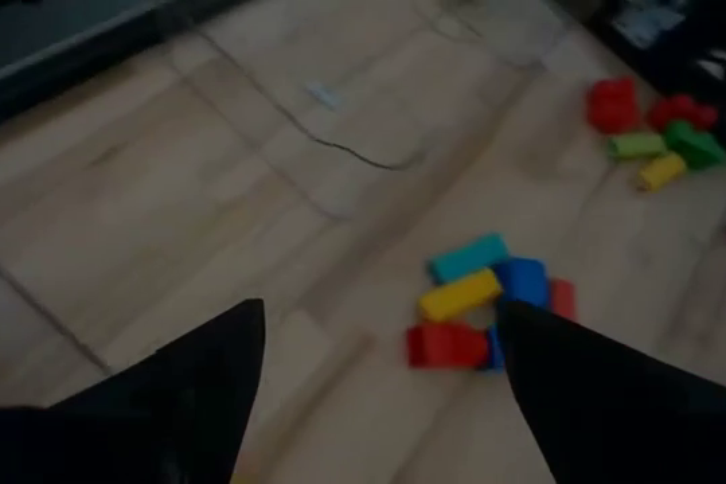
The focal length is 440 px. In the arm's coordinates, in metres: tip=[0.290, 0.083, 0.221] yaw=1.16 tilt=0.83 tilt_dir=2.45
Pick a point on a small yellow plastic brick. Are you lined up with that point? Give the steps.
Small yellow plastic brick: at (476, 288)
Going straight down, the gripper lands at: (268, 404)
Error right in the image ≈ 0.163 m
Error up in the image ≈ 0.095 m
Image right, in the arm's axes = (cos(yaw), sin(yaw)) = (cos(1.16), sin(1.16)) = (0.399, 0.917)
Image up, in the arm's axes = (-sin(yaw), cos(yaw)) = (-0.917, 0.399)
Move = error right × image right + error up × image up = 0.163 × (0.399, 0.917) + 0.095 × (-0.917, 0.399) = (-0.022, 0.187) m
New position = tip + move = (0.290, 0.083) + (-0.022, 0.187) = (0.268, 0.270) m
Distance to move = √((-0.022)² + 0.187²) = 0.188 m
Lined up (within 0.02 m)? 0.188 ≥ 0.02, so no
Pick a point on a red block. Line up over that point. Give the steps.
Red block: at (447, 344)
Going straight down, the gripper lands at: (268, 404)
Error right in the image ≈ 0.124 m
Error up in the image ≈ 0.043 m
Image right, in the arm's axes = (cos(yaw), sin(yaw)) = (cos(1.16), sin(1.16)) = (0.399, 0.917)
Image up, in the arm's axes = (-sin(yaw), cos(yaw)) = (-0.917, 0.399)
Move = error right × image right + error up × image up = 0.124 × (0.399, 0.917) + 0.043 × (-0.917, 0.399) = (0.010, 0.131) m
New position = tip + move = (0.290, 0.083) + (0.010, 0.131) = (0.300, 0.214) m
Distance to move = √(0.010² + 0.131²) = 0.131 m
Lined up before moving (within 0.02 m)? 0.131 ≥ 0.02, so no
